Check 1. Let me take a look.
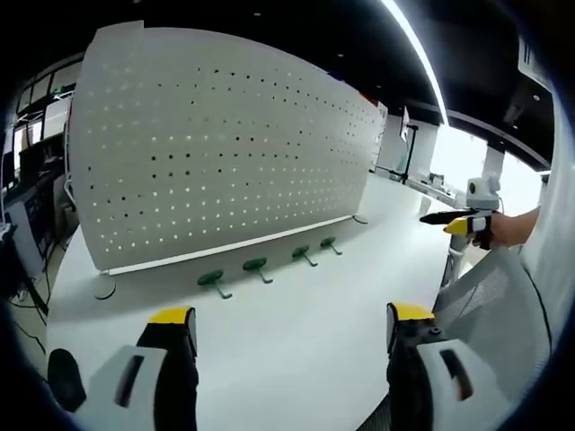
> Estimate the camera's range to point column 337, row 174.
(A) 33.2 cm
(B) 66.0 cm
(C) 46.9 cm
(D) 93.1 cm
C
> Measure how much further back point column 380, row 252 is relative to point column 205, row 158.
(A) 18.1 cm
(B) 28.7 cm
A
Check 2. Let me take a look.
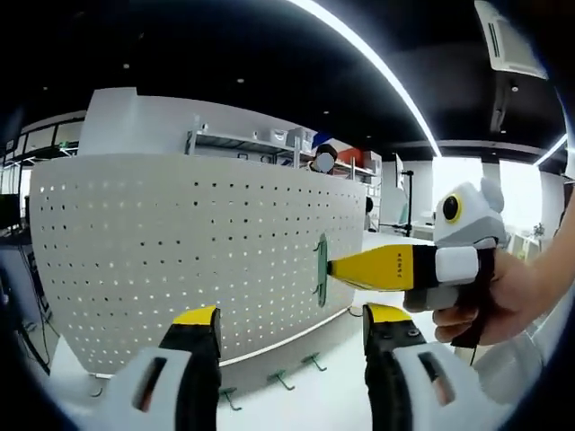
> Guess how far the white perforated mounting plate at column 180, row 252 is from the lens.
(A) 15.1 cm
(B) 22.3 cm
B
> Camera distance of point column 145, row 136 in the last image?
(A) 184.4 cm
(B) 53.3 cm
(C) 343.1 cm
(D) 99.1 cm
A
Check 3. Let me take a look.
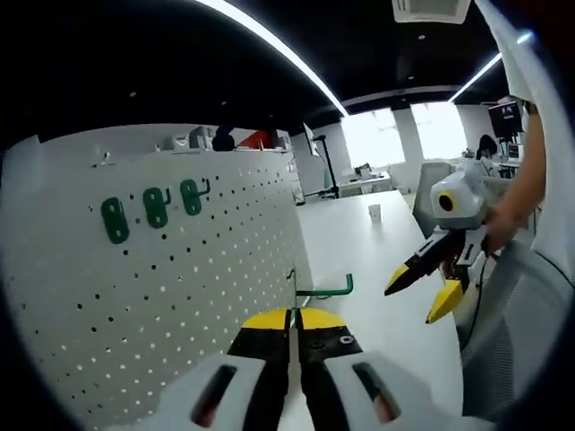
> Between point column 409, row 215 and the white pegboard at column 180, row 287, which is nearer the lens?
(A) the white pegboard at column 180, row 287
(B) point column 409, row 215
A
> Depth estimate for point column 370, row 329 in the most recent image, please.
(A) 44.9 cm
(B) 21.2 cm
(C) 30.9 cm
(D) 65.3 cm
C
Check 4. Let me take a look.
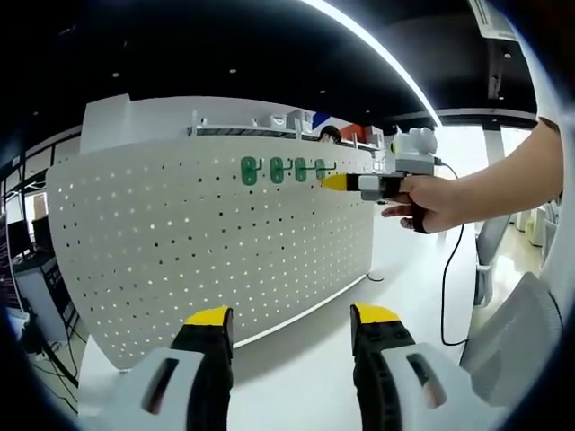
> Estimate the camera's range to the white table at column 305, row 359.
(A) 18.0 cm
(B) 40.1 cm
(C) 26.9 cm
C
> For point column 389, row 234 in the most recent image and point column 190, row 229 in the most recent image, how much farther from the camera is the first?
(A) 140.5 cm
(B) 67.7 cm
B
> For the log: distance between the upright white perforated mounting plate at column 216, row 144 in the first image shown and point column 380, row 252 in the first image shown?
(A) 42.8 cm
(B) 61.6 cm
A
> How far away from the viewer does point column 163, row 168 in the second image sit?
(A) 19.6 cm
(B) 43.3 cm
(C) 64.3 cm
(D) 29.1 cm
A
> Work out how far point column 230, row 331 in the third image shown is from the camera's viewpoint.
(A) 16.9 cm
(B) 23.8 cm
B
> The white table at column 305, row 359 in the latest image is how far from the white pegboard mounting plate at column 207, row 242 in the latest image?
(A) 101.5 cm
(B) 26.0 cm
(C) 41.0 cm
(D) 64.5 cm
B
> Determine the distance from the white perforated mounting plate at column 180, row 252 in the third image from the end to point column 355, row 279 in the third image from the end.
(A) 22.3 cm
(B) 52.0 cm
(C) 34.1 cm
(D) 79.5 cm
A
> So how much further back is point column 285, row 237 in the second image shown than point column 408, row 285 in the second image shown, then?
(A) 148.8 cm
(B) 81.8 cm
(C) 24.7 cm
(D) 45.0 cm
C
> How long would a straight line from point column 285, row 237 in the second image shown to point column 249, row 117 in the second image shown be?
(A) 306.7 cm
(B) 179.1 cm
A
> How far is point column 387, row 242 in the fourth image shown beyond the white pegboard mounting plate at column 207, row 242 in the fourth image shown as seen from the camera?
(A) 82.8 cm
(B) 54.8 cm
B
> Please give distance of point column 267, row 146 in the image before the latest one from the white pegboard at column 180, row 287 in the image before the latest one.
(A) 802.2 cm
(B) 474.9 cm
B
